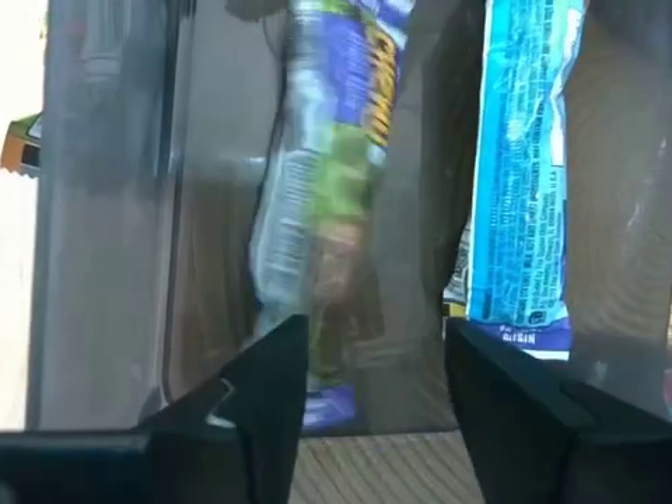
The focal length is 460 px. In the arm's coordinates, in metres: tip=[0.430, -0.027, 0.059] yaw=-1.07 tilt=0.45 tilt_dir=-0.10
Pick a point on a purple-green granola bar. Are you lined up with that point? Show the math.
Purple-green granola bar: at (325, 182)
Spot straight below the gripper: (337, 318)
Offset right in the image ≈ -0.009 m
Offset up in the image ≈ 0.039 m
Image right, in the arm's axes = (cos(yaw), sin(yaw)) = (cos(-1.07), sin(-1.07)) = (0.480, -0.877)
Image up, in the arm's axes = (-sin(yaw), cos(yaw)) = (0.877, 0.480)
Move = offset right × image right + offset up × image up = -0.009 × (0.480, -0.877) + 0.039 × (0.877, 0.480) = (0.030, 0.027) m
New position = tip + move = (0.430, -0.027) + (0.030, 0.027) = (0.460, 0.000) m
Length of the move = √(0.030² + 0.027²) = 0.040 m
Lined up (within 0.02 m)? 0.040 ≥ 0.02, so no
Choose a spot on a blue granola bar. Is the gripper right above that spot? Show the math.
Blue granola bar: at (521, 167)
Spot straight below the gripper: (337, 318)
Offset right in the image ≈ 0.048 m
Offset up in the image ≈ 0.044 m
Image right, in the arm's axes = (cos(yaw), sin(yaw)) = (cos(-1.07), sin(-1.07)) = (0.480, -0.877)
Image up, in the arm's axes = (-sin(yaw), cos(yaw)) = (0.877, 0.480)
Move = offset right × image right + offset up × image up = 0.048 × (0.480, -0.877) + 0.044 × (0.877, 0.480) = (0.062, -0.021) m
New position = tip + move = (0.430, -0.027) + (0.062, -0.021) = (0.492, -0.048) m
Length of the move = √(0.062² + (-0.021)²) = 0.065 m
Lined up (within 0.02 m)? 0.065 ≥ 0.02, so no
